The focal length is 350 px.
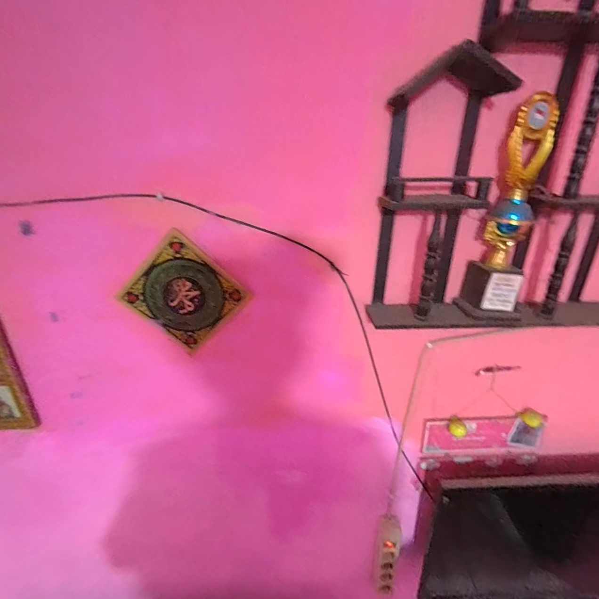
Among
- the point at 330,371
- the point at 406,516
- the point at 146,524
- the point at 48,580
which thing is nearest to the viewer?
the point at 330,371

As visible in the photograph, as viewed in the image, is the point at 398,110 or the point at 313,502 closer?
the point at 398,110

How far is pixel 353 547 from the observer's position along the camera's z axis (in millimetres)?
1077

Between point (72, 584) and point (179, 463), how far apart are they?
1.984 feet

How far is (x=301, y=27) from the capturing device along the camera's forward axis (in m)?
0.64

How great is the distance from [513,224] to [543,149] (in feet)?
0.44

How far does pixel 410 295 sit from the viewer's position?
0.75 m

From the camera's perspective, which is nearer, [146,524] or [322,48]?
[322,48]

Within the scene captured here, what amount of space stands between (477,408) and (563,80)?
0.70 m

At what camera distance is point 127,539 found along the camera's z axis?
108.6 centimetres

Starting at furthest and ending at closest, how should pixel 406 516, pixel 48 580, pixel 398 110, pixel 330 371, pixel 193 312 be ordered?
pixel 48 580 → pixel 406 516 → pixel 330 371 → pixel 193 312 → pixel 398 110

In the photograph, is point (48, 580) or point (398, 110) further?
point (48, 580)

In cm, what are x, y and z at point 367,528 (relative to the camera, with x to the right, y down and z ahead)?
(20.0, 67.2, 102.5)

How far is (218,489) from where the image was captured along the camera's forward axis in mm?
1072

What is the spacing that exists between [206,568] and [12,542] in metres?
0.62

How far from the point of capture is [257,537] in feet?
3.65

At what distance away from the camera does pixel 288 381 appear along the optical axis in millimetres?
903

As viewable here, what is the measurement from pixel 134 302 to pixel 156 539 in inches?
33.47

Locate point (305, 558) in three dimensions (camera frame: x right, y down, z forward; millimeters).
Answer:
(21, 839, 1128)

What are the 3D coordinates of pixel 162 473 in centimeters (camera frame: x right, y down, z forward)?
(-40.5, 51.3, 102.7)

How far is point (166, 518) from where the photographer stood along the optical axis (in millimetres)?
1080

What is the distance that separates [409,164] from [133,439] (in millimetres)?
963

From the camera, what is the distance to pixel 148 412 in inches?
36.31
